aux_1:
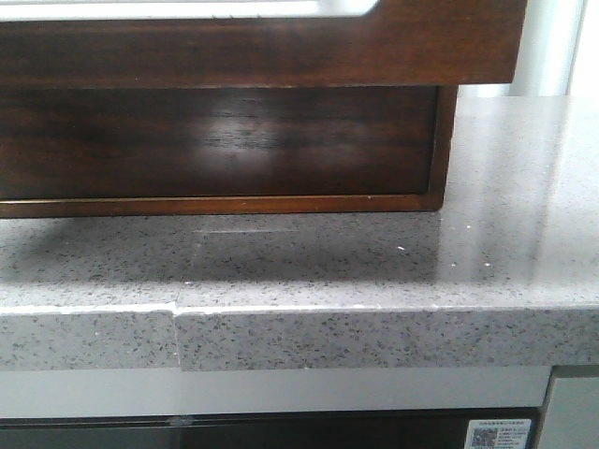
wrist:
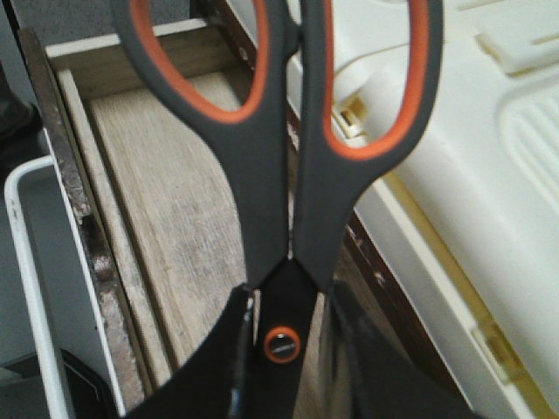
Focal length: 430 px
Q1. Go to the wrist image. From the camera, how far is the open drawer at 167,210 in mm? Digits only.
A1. 294

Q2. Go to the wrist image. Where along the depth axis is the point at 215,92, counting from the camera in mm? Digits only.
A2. 350

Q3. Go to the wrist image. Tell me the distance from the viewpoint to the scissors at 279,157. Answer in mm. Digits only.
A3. 96

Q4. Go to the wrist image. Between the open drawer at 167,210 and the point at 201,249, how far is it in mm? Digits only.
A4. 37

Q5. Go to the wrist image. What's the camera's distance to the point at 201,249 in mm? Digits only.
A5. 284

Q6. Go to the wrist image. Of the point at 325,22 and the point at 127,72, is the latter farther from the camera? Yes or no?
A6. Yes

